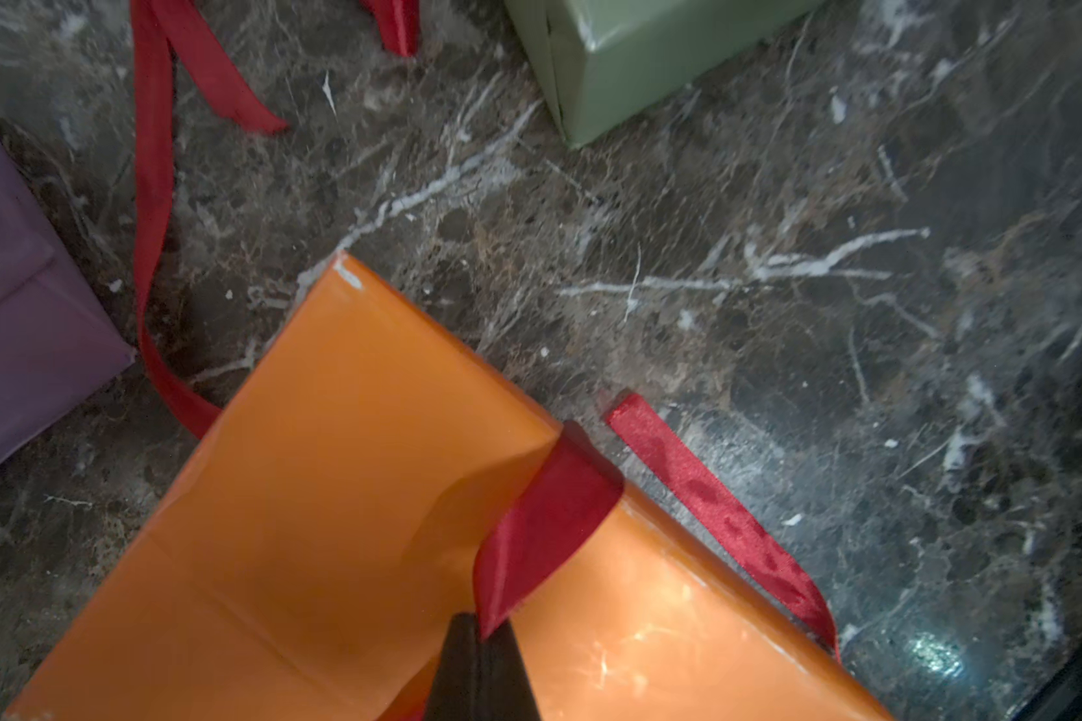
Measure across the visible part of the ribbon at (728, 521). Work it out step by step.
Actual size ≈ 15.1 cm
Edges: (618, 404), (837, 637)
Size in pixels = √((837 − 618)² + (637 − 404)²) = 320 px
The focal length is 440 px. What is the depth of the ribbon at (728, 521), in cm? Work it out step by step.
Depth = focal length × actual size ÷ size in pixels = 440 × 15.1 ÷ 320 = 20.8 cm
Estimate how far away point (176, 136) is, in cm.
21.0
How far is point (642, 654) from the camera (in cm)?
10.2
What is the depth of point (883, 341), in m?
0.205
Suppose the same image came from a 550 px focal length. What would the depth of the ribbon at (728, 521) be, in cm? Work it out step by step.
Depth = focal length × actual size ÷ size in pixels = 550 × 15.1 ÷ 320 = 26.0 cm
